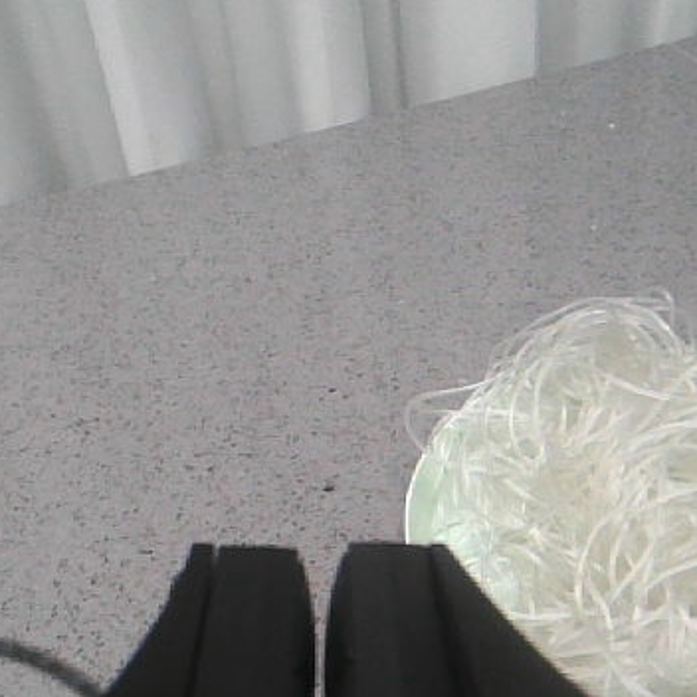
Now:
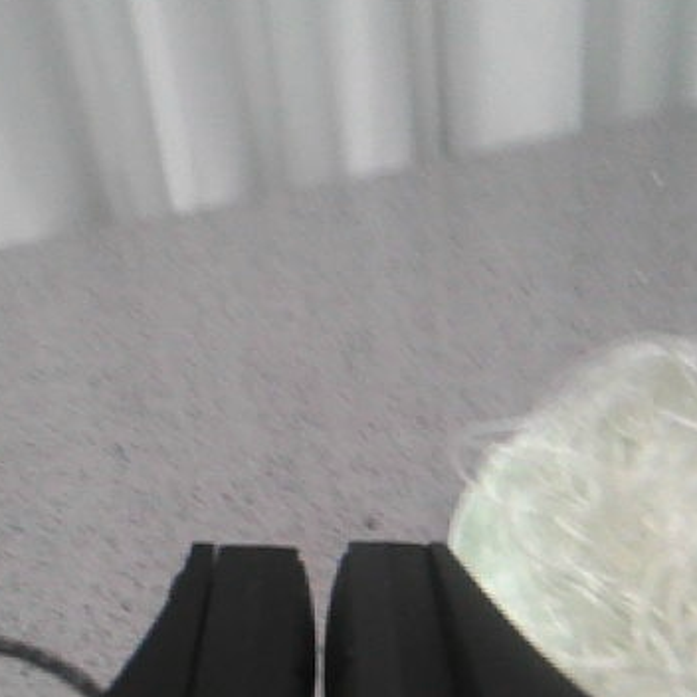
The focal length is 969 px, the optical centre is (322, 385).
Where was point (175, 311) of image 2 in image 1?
[133, 280]
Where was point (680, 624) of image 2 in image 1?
[618, 580]
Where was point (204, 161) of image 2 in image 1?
[157, 123]
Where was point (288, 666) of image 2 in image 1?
on the gripper
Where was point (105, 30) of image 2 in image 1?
out of view
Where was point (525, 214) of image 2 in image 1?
[480, 167]
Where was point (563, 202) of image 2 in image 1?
[517, 153]
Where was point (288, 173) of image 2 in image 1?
[243, 131]
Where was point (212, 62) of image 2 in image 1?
[160, 21]
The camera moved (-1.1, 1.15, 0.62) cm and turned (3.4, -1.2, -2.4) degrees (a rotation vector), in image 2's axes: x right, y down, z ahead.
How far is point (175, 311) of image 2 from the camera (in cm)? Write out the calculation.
Same point in image 1: (133, 280)
Lens distortion: small
With the camera's turn undone = (133, 280) rotated by (-3.4, 1.2, 2.4) degrees = (158, 331)
Parallax in y = 331 - 311 = 20 px
Pixels from centre = 331 - 385 = -54 px
Depth = (focal length × move down - pixels from centre × move ahead) / parallax = (969 × 1.15 - (-54) × 0.62) / 20 = (1114.35 - (-33.48)) / 20 = 1147.83 / 20 = 57.4 cm
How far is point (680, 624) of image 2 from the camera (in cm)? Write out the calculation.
Same point in image 1: (618, 580)
Lens distortion: small
With the camera's turn undone = (618, 580) rotated by (-3.4, 1.2, 2.4) degrees = (635, 655)
Parallax in x = 635 - 680 = -45 px
Pixels from centre = 635 - 322 = 313 px
Depth = (focal length × move right - pixels from centre × move ahead) / parallax = (969 × (-1.1) - 313 × 0.62) / (-45) = (-1065.9 - 194.06) / (-45) = -1259.96 / (-45) = 28.0 cm
